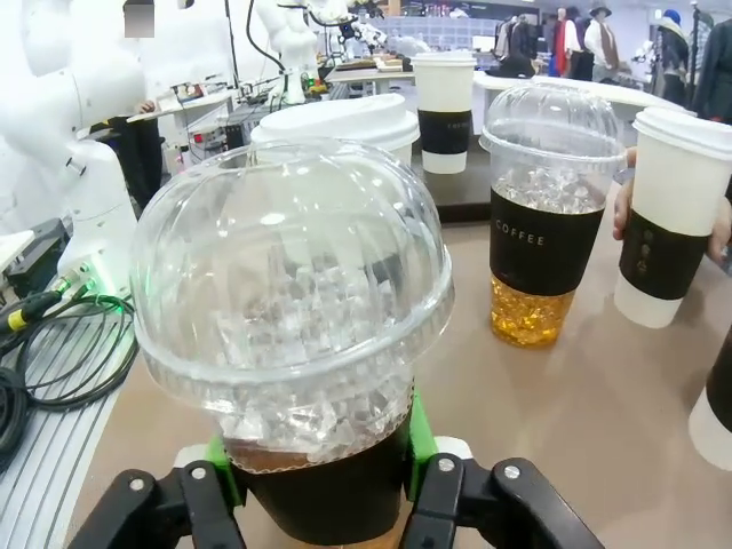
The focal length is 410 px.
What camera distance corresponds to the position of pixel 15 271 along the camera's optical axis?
0.624 m

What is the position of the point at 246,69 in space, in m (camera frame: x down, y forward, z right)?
(-1.321, 2.230, -0.736)

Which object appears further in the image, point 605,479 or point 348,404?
point 605,479

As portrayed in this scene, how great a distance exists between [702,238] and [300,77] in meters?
2.259

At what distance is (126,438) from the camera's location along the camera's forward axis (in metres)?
0.231

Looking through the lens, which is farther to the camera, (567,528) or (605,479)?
(605,479)

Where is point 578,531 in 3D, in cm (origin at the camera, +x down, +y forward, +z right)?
(5.4, 7.1, 4.6)

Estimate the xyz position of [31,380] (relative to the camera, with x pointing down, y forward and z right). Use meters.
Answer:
(0.143, 0.461, -0.501)

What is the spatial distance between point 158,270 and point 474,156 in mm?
646

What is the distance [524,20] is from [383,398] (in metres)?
6.573

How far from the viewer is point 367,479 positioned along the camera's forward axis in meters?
0.106

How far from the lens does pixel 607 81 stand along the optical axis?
12.627 ft

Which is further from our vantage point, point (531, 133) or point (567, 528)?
point (531, 133)

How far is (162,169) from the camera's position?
119.32 inches

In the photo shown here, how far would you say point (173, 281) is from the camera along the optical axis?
80mm

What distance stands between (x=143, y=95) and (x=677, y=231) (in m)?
0.723

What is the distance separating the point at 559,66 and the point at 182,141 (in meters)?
4.991

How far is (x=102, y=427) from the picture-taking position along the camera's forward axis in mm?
405

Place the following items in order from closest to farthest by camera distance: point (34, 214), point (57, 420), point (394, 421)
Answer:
point (394, 421)
point (57, 420)
point (34, 214)

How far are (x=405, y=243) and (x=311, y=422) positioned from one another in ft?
0.146

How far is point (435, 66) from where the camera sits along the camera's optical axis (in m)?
0.464

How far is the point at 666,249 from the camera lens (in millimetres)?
243

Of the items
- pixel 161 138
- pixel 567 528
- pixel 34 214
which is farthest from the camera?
pixel 161 138
